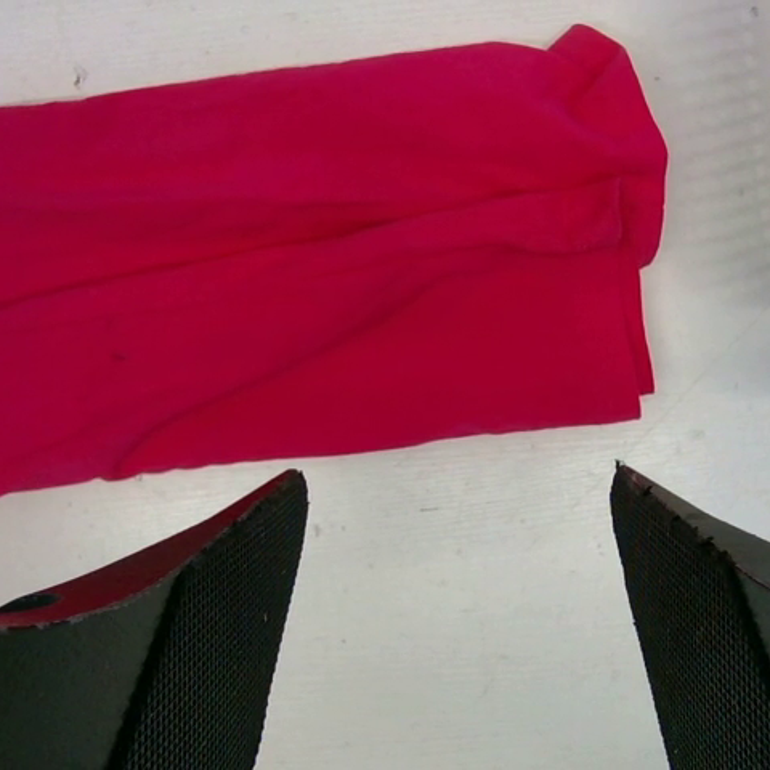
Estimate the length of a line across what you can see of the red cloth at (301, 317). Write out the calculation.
Physical size ≈ 18.9 cm
Edges: (271, 72), (318, 453)
Size in the image = sqrt((318 - 271)^2 + (453 - 72)^2) = 384 px
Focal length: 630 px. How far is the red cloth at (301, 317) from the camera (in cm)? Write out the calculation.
Depth = focal length * physical size / size in the image = 630 * 18.9 / 384 = 31.0 cm
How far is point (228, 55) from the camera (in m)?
0.306
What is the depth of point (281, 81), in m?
0.300
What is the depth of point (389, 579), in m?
0.354
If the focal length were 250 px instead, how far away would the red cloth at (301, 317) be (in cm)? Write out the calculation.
Depth = focal length * physical size / size in the image = 250 * 18.9 / 384 = 12.3 cm
